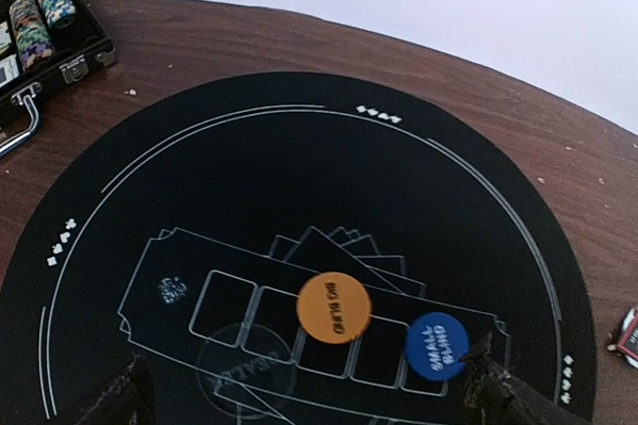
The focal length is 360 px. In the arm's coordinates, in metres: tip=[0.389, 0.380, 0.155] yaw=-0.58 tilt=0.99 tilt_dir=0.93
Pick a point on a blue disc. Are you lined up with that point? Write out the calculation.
Blue disc: pixel (438, 342)
Where the gripper would land if lowered straight down: (289, 392)
Gap right in the picture: about 0.101 m
Gap up in the picture: about 0.028 m
Picture right, in the arm's axes = (cos(yaw), sin(yaw)) = (cos(-0.58), sin(-0.58)) = (0.836, -0.548)
Picture up, in the arm's axes = (-sin(yaw), cos(yaw)) = (0.548, 0.836)
Move = gap right * picture right + gap up * picture up = 0.101 * (0.836, -0.548) + 0.028 * (0.548, 0.836) = (0.100, -0.032) m
Target = tip + move = (0.389, 0.380) + (0.100, -0.032) = (0.489, 0.348) m
Distance to move = sqrt(0.100^2 + (-0.032)^2) = 0.105 m
Lined up (within 0.02 m)? 0.105 >= 0.02, so no
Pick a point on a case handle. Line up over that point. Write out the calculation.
Case handle: pixel (26, 96)
Where the gripper would land if lowered straight down: (289, 392)
Gap right in the picture: about -0.255 m
Gap up in the picture: about 0.216 m
Picture right, in the arm's axes = (cos(yaw), sin(yaw)) = (cos(-0.58), sin(-0.58)) = (0.836, -0.548)
Picture up, in the arm's axes = (-sin(yaw), cos(yaw)) = (0.548, 0.836)
Move = gap right * picture right + gap up * picture up = -0.255 * (0.836, -0.548) + 0.216 * (0.548, 0.836) = (-0.095, 0.320) m
Target = tip + move = (0.389, 0.380) + (-0.095, 0.320) = (0.294, 0.700) m
Distance to move = sqrt((-0.095)^2 + 0.320^2) = 0.334 m
Lined up to begin with (within 0.02 m)? 0.334 >= 0.02, so no
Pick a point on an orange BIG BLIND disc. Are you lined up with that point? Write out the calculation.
Orange BIG BLIND disc: pixel (333, 304)
Where the gripper would land if lowered straight down: (289, 392)
Gap right in the picture: about 0.028 m
Gap up in the picture: about 0.057 m
Picture right, in the arm's axes = (cos(yaw), sin(yaw)) = (cos(-0.58), sin(-0.58)) = (0.836, -0.548)
Picture up, in the arm's axes = (-sin(yaw), cos(yaw)) = (0.548, 0.836)
Move = gap right * picture right + gap up * picture up = 0.028 * (0.836, -0.548) + 0.057 * (0.548, 0.836) = (0.055, 0.032) m
Target = tip + move = (0.389, 0.380) + (0.055, 0.032) = (0.444, 0.412) m
Distance to move = sqrt(0.055^2 + 0.032^2) = 0.064 m
Lined up (within 0.02 m)? 0.064 >= 0.02, so no
